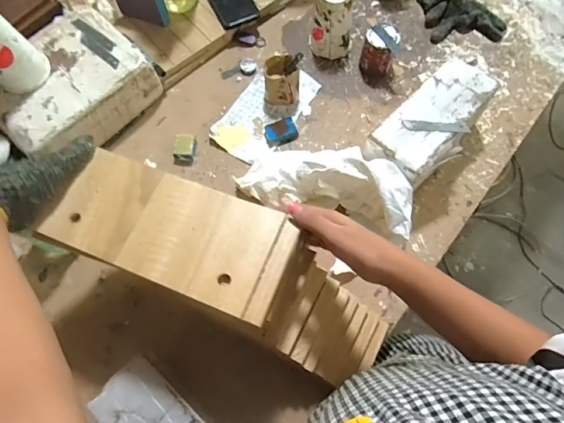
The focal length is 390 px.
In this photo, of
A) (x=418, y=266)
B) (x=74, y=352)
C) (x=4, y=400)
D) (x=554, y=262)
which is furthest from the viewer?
(x=554, y=262)

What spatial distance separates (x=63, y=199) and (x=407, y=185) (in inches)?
18.28

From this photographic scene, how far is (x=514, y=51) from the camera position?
80.1 centimetres

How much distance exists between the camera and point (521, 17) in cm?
85.4

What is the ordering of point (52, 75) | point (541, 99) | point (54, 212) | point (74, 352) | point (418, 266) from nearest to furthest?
point (418, 266)
point (54, 212)
point (74, 352)
point (52, 75)
point (541, 99)

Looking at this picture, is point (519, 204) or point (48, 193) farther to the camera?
point (519, 204)

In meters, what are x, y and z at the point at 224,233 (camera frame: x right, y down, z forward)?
(-0.064, 0.025, 0.427)

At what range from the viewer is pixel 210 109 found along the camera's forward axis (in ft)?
2.502

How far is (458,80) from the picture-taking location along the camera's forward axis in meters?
0.643

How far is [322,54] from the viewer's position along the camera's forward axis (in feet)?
2.651

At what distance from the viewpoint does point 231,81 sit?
78.9cm

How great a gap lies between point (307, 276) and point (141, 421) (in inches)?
11.49

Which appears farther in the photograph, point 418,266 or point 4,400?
point 418,266

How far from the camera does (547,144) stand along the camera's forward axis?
160.0 centimetres

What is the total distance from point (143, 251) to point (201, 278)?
0.241ft

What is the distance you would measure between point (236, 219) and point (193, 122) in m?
0.384

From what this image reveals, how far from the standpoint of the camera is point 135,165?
1.528ft

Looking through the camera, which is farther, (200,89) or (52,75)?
(200,89)

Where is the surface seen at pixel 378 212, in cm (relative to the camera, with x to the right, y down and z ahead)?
(15.3, 0.2, 61.9)

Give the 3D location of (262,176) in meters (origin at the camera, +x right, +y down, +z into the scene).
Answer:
(-0.033, -0.057, 0.641)

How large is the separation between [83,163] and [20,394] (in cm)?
26.2

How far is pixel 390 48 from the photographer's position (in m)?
0.720

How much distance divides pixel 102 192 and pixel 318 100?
0.467m
